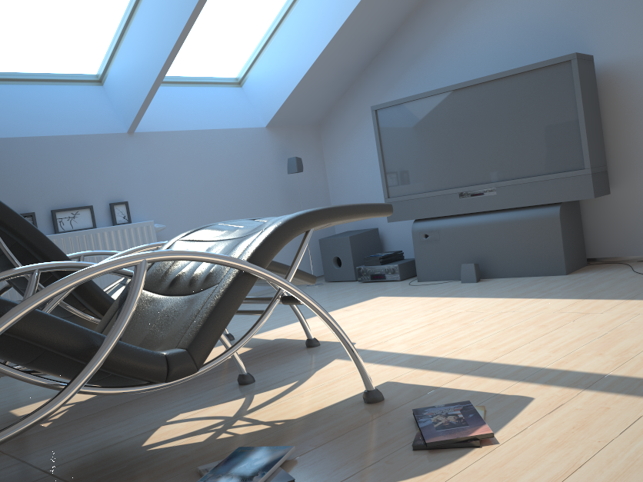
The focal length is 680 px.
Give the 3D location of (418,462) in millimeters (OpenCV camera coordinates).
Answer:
(260, 597, 1826)

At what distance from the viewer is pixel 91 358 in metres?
1.75

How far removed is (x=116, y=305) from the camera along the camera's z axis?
2.52 meters

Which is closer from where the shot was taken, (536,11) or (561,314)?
(561,314)

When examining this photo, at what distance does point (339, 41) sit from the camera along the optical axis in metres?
5.61

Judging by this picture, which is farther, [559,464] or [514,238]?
[514,238]

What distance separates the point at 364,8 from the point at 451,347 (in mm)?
3271

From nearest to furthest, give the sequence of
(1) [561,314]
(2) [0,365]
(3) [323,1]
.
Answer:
1. (2) [0,365]
2. (1) [561,314]
3. (3) [323,1]

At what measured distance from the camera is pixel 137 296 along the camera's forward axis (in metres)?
1.83

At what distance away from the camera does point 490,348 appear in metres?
2.93

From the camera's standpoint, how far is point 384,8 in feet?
18.0

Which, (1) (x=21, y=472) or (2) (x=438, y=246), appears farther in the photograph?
(2) (x=438, y=246)

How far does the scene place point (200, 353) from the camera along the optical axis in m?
2.01

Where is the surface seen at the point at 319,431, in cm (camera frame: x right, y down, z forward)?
(-1, 62, 220)

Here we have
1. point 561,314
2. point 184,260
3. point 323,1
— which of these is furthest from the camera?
point 323,1

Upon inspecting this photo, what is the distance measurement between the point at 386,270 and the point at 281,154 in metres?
1.57

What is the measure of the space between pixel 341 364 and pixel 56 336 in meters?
1.55

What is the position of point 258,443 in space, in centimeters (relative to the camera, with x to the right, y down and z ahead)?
(-20, 65, 218)

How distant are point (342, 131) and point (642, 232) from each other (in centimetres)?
293

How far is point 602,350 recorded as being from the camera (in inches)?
103

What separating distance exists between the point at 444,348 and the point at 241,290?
1283mm

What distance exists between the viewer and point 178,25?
15.2ft

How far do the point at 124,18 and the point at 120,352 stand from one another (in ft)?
12.7
